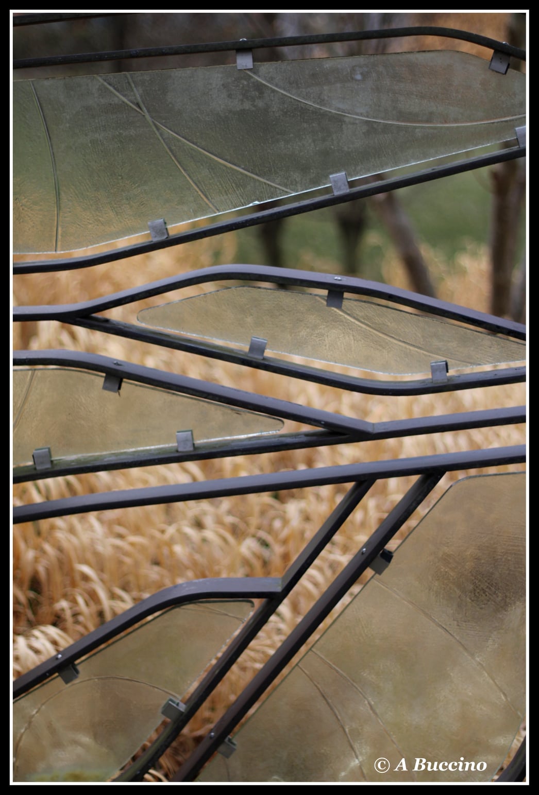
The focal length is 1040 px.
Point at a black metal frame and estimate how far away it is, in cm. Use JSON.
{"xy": [275, 409], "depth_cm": 157.5}
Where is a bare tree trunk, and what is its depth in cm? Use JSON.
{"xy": [404, 241], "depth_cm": 419.8}
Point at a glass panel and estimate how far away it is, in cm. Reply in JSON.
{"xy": [236, 134], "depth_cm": 155.0}
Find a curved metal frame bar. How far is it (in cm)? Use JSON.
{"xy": [268, 42], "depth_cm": 148.7}
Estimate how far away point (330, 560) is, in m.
2.86
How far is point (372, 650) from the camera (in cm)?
170.9
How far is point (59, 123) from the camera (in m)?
1.54
